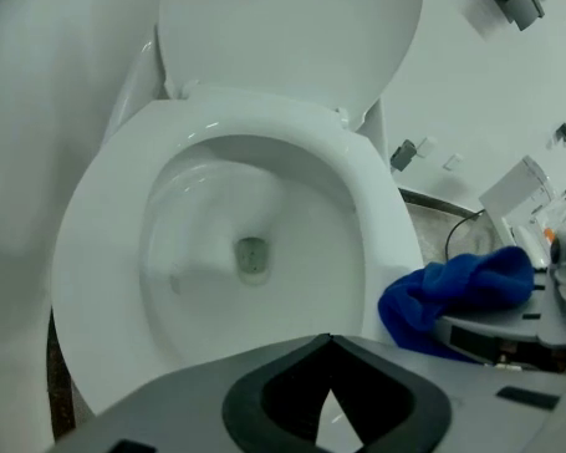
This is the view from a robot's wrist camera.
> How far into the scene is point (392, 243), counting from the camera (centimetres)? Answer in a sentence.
Relative to the camera, point (392, 243) sits at a depth of 19.3 cm.
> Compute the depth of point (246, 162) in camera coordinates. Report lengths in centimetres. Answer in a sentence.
Point (246, 162) lies at roughly 32.7 cm from the camera.
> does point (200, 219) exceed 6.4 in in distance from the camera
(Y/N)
Y.
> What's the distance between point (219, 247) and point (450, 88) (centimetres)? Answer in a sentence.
From point (219, 247) to point (450, 88) it is 92.4 cm.
